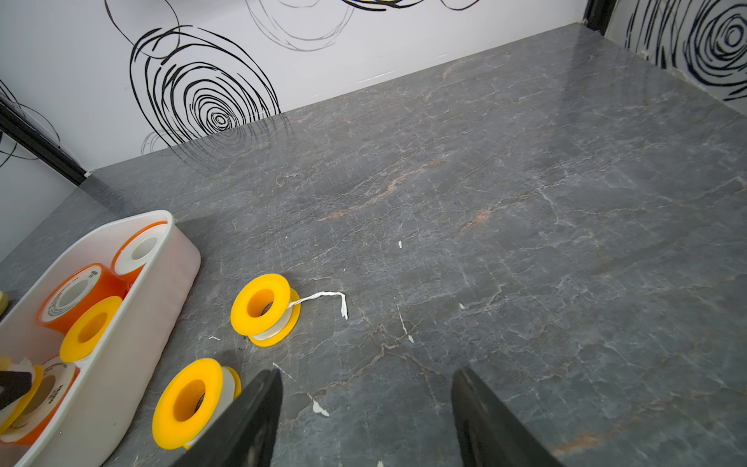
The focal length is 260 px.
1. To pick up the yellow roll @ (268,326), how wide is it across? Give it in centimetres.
Approx. 6.1 cm.
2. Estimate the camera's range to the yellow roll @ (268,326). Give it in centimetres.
Approx. 22.3 cm.
